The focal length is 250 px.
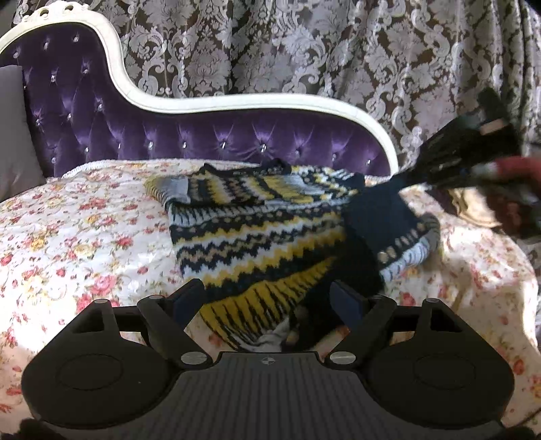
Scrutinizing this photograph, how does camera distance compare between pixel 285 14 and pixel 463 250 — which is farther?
pixel 285 14

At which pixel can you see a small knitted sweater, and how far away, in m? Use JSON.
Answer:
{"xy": [257, 230], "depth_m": 0.313}

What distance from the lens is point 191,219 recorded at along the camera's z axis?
0.318 metres

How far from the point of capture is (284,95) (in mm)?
570

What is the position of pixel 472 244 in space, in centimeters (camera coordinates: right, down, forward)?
(39.1, 3.4, 36.3)

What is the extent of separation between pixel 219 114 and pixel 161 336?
0.582m

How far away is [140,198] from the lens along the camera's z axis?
37.9 centimetres

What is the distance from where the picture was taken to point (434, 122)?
0.569 metres

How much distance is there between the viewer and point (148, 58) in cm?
49.2

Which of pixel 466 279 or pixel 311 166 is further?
pixel 311 166

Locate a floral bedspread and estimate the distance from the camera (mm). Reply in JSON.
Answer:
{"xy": [85, 237], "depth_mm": 261}

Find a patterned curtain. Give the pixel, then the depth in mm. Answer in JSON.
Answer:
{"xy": [338, 51], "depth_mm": 543}

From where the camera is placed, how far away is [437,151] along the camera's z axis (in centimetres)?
19.3

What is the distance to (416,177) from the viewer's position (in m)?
0.229

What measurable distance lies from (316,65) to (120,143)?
1.736ft

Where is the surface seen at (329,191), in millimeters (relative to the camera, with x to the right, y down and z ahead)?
(113, -65, 450)

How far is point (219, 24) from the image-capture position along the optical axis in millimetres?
457

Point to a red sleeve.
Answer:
(517, 169)

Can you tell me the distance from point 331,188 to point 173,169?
0.333m

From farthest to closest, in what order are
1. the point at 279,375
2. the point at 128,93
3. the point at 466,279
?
the point at 128,93 → the point at 466,279 → the point at 279,375

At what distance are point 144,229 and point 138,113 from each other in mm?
414

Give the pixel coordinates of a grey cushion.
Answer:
[14,135]
